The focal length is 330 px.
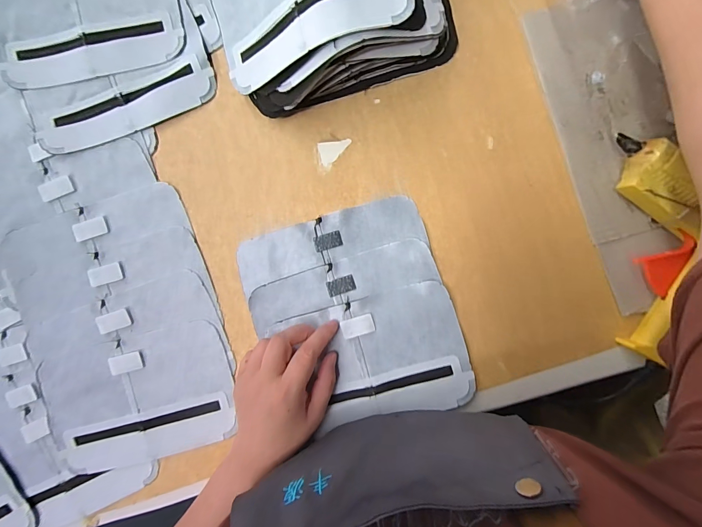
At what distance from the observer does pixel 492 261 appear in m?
0.343

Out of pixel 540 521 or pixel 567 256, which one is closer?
pixel 540 521

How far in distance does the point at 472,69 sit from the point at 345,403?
1.200 feet

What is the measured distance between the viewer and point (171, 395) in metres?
0.347

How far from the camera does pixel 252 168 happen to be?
35.4 centimetres

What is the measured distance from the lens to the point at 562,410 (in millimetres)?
503

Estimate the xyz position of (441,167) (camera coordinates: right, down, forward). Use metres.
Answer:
(0.093, -0.098, 0.343)

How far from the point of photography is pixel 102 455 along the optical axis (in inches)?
13.71

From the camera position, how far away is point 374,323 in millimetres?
340

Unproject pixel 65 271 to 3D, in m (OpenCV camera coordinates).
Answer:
(-0.294, 0.008, 0.344)

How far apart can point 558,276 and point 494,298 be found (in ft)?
0.217

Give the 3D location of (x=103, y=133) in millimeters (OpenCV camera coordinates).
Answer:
(-262, -138, 354)

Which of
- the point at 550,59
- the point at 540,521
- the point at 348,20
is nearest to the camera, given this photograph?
the point at 540,521

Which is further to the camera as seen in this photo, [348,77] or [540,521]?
[348,77]

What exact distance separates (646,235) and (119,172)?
53.8cm

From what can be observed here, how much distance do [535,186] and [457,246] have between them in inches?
3.82

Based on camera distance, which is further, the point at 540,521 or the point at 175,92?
the point at 175,92

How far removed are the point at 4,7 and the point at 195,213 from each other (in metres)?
0.300

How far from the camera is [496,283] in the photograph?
342mm

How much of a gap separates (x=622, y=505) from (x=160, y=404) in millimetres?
380

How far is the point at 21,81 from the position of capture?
0.359 m

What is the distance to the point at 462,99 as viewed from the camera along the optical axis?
34.1 cm

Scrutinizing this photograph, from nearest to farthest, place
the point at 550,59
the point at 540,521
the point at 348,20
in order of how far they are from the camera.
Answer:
1. the point at 540,521
2. the point at 348,20
3. the point at 550,59
